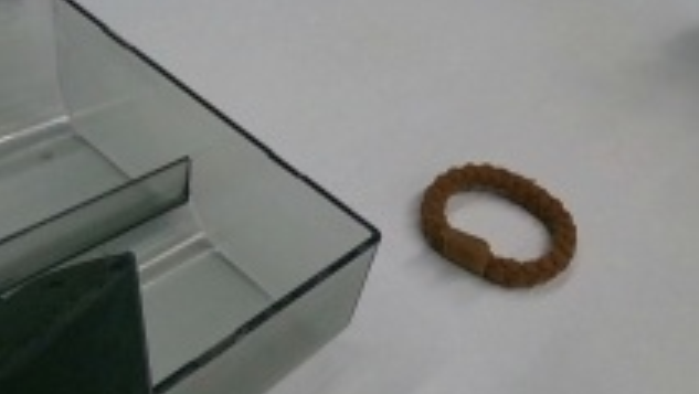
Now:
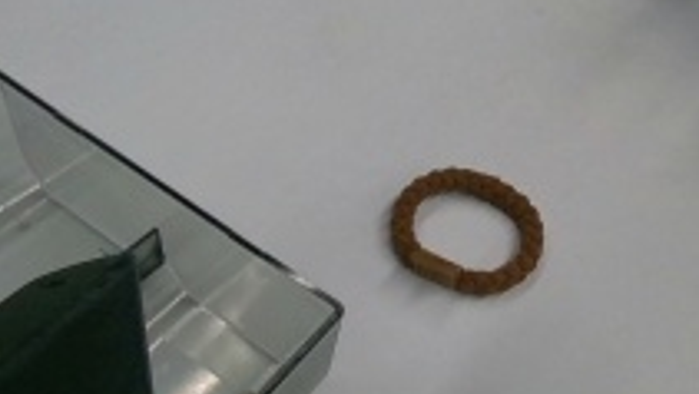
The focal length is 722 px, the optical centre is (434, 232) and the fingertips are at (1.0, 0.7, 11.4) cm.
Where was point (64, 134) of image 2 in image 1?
[109, 51]
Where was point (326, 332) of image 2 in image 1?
[359, 254]
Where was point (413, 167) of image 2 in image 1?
[447, 160]
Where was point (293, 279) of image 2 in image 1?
[329, 200]
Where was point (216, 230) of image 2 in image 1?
[256, 149]
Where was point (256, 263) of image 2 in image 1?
[292, 185]
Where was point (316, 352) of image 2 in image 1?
[345, 275]
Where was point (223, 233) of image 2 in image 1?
[262, 153]
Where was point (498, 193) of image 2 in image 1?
[532, 194]
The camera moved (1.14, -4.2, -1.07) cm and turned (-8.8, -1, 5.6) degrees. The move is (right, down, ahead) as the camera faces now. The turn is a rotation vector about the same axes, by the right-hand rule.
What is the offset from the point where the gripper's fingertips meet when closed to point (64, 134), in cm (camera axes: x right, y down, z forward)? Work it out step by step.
Match in image 1: (109, 51)
Lens distortion: small
With the camera's turn undone = (109, 51) rotated by (8.8, 1, -5.6) degrees = (86, -36)
Shift in y = -36 - 134 = -170 px
Pixels from centre = -36 - 232 = -268 px
Depth = (focal length * move down - pixels from centre * move ahead) / shift = (722 * (-4.2) - (-268) * (-1.07)) / (-170) = (-3032.4 - 286.76) / (-170) = -3319.16 / (-170) = 19.5 cm
Right of the camera = (x - centre x) * depth / focal length = (64 - 434) * 19.5 / 722 = -10.0 cm
Down from the camera = (y - centre y) * depth / focal length = (134 - 232) * 19.5 / 722 = -2.6 cm
From the fingertips = (right, down, depth) - fingertips = (-10.0, -2.6, 19.5) - (1.0, 0.7, 11.4) = (-11.0, -3.3, 8.1) cm
Would the fingertips close on that exact spot? no
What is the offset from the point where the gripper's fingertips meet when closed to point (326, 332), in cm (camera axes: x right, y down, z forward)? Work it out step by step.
Match in image 1: (359, 254)
Lens distortion: small
With the camera's turn undone = (359, 254) rotated by (8.8, 1, -5.6) degrees = (368, 150)
Shift in y = 150 - 332 = -182 px
Pixels from centre = 150 - 232 = -82 px
Depth = (focal length * move down - pixels from centre * move ahead) / shift = (722 * (-4.2) - (-82) * (-1.07)) / (-182) = (-3032.4 - 87.74) / (-182) = -3120.14 / (-182) = 17.1 cm
Right of the camera = (x - centre x) * depth / focal length = (326 - 434) * 17.1 / 722 = -2.6 cm
Down from the camera = (y - centre y) * depth / focal length = (332 - 232) * 17.1 / 722 = 2.4 cm
From the fingertips = (right, down, depth) - fingertips = (-2.6, 2.4, 17.1) - (1.0, 0.7, 11.4) = (-3.6, 1.7, 5.7) cm
Would the fingertips close on that exact spot? no
